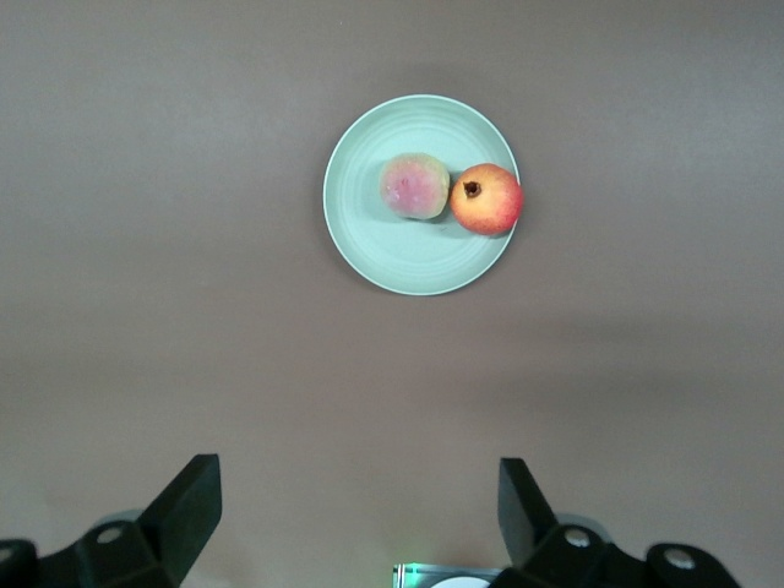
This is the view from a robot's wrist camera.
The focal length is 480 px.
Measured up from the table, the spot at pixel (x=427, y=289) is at 1.8 centimeters.
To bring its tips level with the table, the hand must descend 43.0 centimeters.
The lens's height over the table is 57.8 centimeters.
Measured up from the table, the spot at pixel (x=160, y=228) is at 0.0 centimeters.
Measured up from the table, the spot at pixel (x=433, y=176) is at 5.5 centimeters.
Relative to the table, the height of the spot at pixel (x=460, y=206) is 5.3 centimeters.
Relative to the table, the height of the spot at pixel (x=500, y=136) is 2.3 centimeters.
